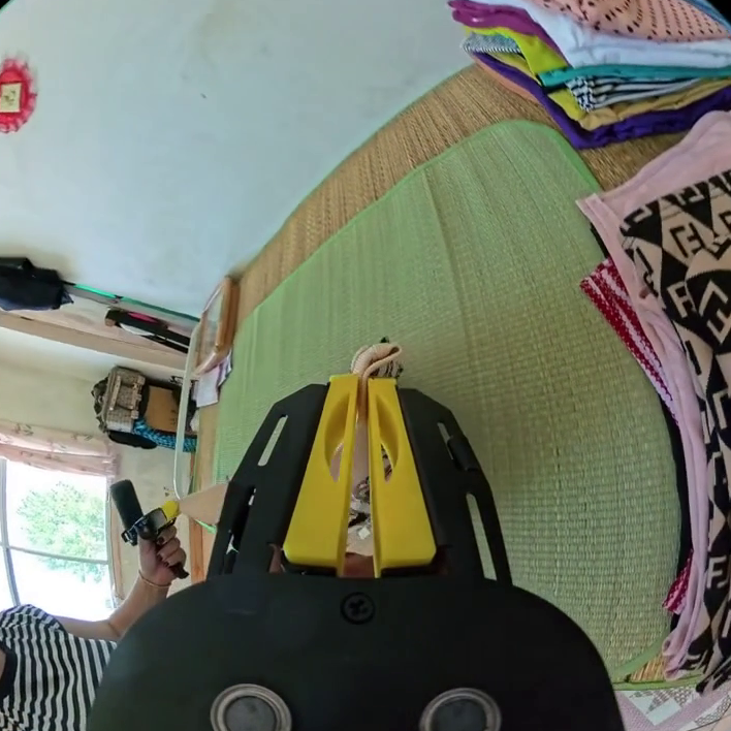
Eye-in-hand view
Hey, which is nearer the camera, the spot at pixel [352, 284] or the spot at pixel [219, 202]?
(A) the spot at pixel [352, 284]
(B) the spot at pixel [219, 202]
=> (A)
Give me the difference in range between the spot at pixel [161, 336] and the spot at pixel [228, 218], the first being farther.
(A) 26.1 centimeters
(B) 48.7 centimeters
(C) 14.0 centimeters
=> (B)
What's the camera depth reading for the spot at pixel [136, 478]?
(A) 439.7 centimeters
(B) 233.9 centimeters
=> (B)
